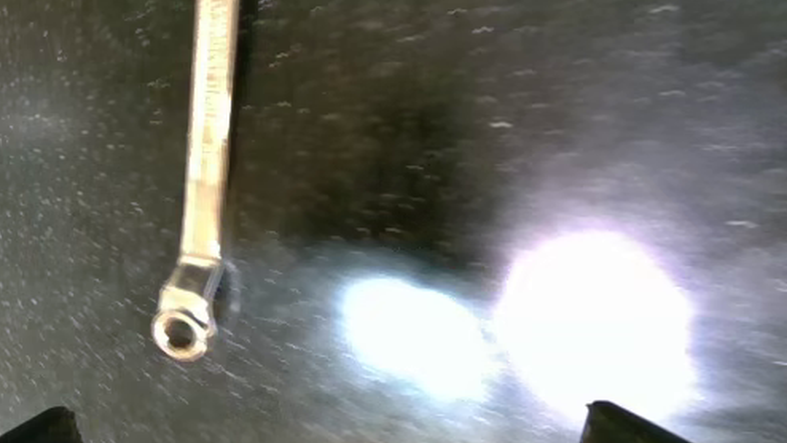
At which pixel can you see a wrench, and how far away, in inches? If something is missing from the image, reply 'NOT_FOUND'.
(204, 137), 6 in
